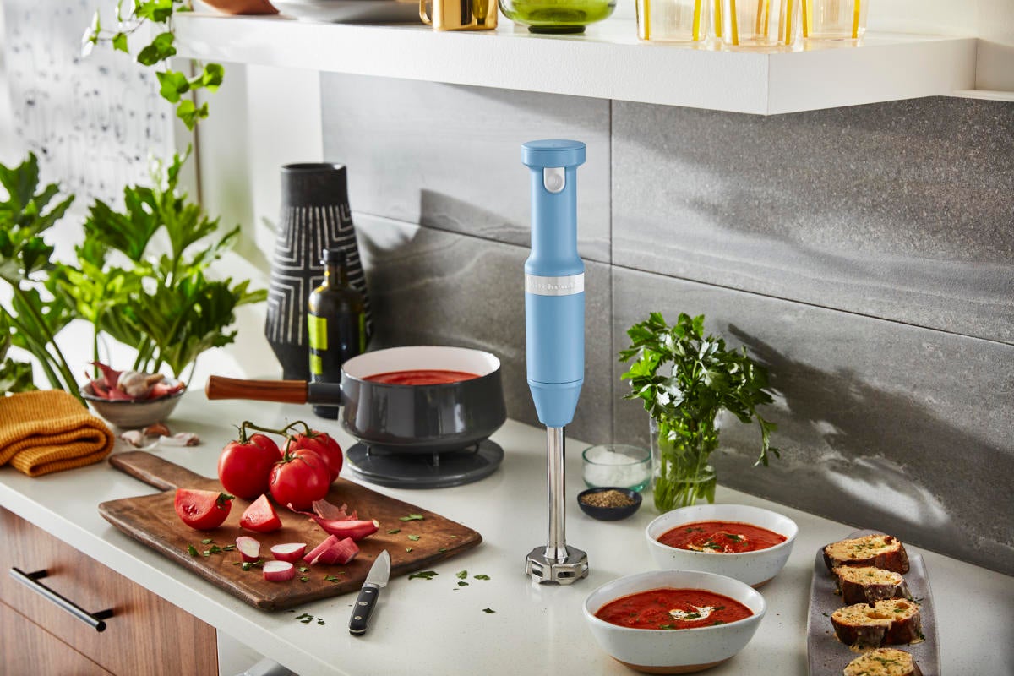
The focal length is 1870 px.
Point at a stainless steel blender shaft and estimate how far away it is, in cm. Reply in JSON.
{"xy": [556, 542], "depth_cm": 180.2}
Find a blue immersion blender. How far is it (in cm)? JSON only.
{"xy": [554, 335], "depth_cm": 173.3}
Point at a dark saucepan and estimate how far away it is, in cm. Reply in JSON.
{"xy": [422, 402], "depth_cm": 201.0}
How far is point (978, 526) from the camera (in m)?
1.822
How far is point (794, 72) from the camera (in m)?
1.581
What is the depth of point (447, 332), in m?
2.340
